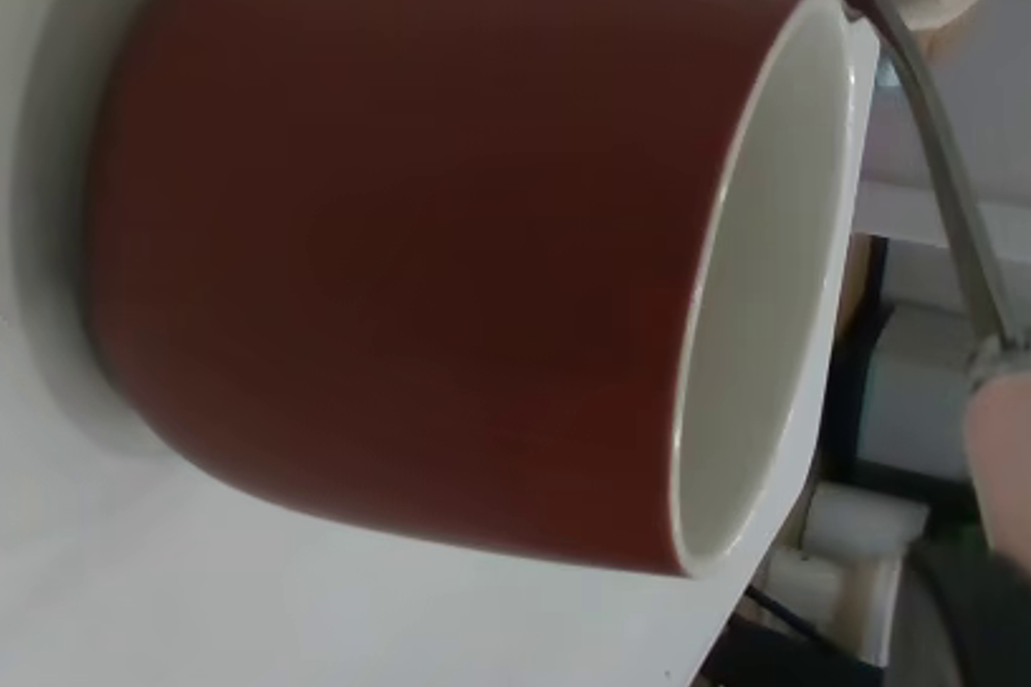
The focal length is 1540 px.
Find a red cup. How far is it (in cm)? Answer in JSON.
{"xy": [463, 236], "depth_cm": 18.5}
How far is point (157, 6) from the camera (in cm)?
21.3
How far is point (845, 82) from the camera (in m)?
0.231
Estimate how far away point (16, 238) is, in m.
0.206
